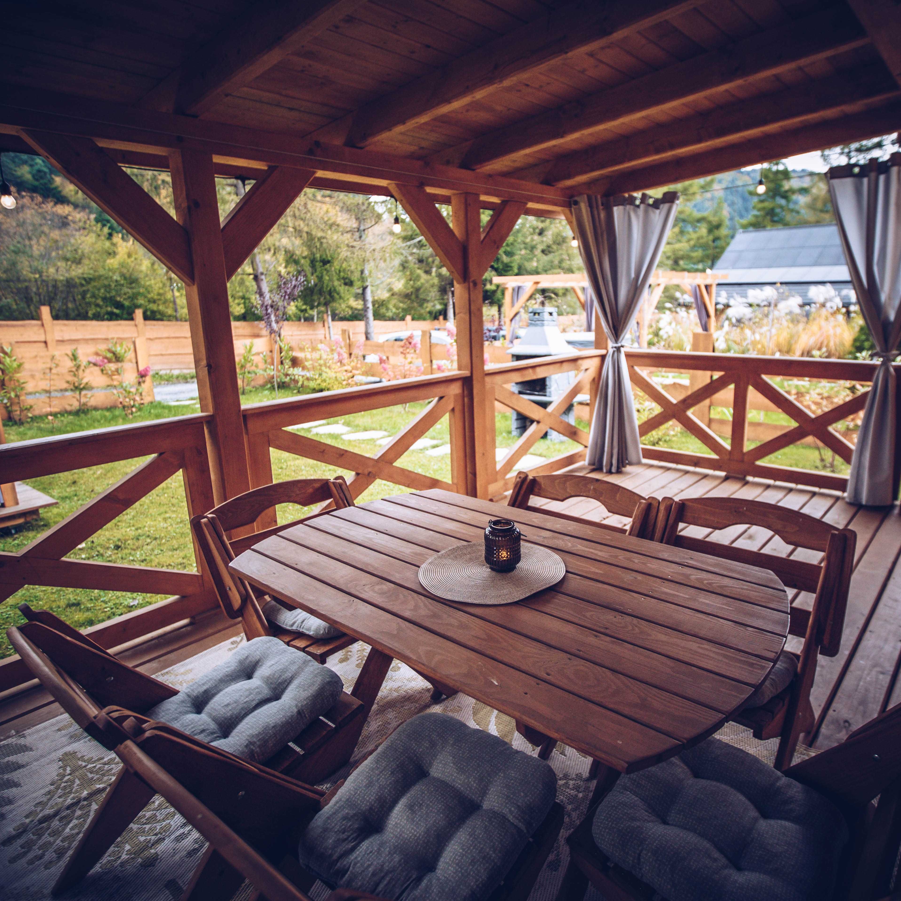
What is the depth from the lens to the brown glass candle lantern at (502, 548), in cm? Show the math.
Edges: (502, 518), (502, 572)
True size across the view ≈ 15.2 cm
Size in the image = 572 - 518 = 54 px
Focal length ≈ 590 px
Distance = focal length × true size / size in the image = 590 × 15.2 / 54 = 166.1 cm
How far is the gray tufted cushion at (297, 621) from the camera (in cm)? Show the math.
Edges: (262, 605), (342, 635)
True size across the view ≈ 28.1 cm
Size in the image = √((342 - 262)² + (635 - 605)²) = 85 px
Distance = focal length × true size / size in the image = 590 × 28.1 / 85 = 195.0 cm
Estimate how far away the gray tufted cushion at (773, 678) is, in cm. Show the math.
Edges: (789, 651), (748, 709)
True size across the view ≈ 19.6 cm
Size in the image = √((789 - 748)² + (709 - 651)²) = 71 px
Distance = focal length × true size / size in the image = 590 × 19.6 / 71 = 162.9 cm
